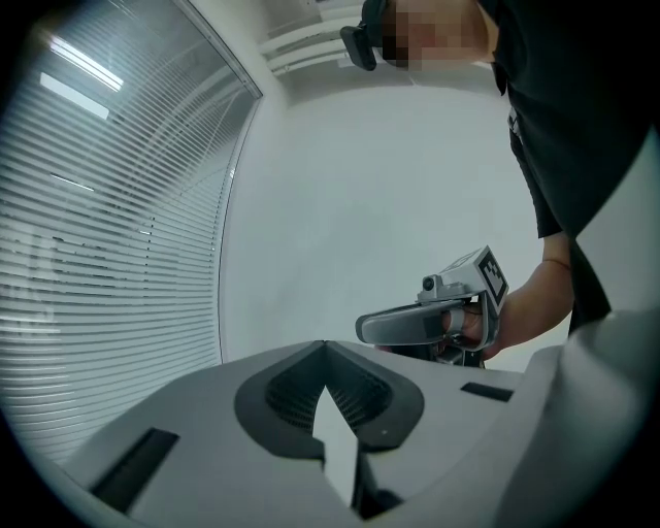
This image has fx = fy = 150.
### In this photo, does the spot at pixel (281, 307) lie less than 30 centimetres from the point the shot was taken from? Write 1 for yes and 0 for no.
0

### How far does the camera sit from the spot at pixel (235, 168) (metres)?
About 0.654 metres from the camera.

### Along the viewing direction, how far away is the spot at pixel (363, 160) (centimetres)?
67.3 centimetres or so.

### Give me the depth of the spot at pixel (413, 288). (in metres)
About 0.556 metres from the camera.

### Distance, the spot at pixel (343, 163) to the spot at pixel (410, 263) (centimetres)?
approx 57.0 centimetres

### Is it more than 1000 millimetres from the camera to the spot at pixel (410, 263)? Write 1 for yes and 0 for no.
0

